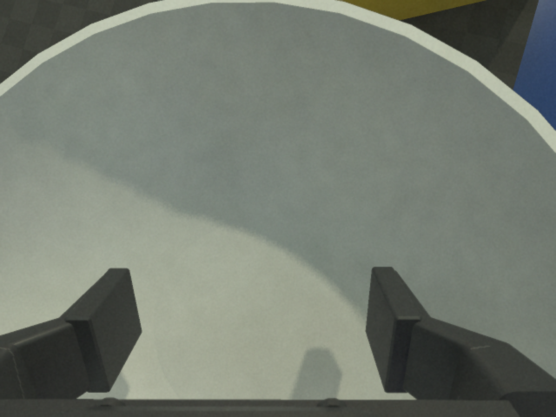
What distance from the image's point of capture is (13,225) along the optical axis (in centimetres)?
11.6

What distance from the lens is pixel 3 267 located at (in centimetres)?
11.7

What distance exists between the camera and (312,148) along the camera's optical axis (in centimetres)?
12.1

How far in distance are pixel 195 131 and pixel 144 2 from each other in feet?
0.255

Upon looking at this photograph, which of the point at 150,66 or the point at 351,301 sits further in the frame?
the point at 351,301

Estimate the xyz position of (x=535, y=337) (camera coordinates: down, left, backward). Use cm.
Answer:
(3.5, -7.0, -9.3)

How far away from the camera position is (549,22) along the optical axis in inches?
5.09

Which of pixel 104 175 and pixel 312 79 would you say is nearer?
pixel 312 79

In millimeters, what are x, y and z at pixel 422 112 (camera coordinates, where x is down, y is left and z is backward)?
(-27, -40, -95)

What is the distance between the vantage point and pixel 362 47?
0.291ft

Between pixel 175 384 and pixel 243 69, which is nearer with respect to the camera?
pixel 243 69

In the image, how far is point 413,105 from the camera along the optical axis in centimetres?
9.5

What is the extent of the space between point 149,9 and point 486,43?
123 mm

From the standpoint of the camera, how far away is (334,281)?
0.423ft

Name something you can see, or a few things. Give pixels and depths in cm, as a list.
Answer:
- bowl (273,193): 13.3 cm

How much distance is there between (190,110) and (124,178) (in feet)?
0.121

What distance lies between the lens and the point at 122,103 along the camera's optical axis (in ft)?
0.367

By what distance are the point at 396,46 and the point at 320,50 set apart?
0.070 ft
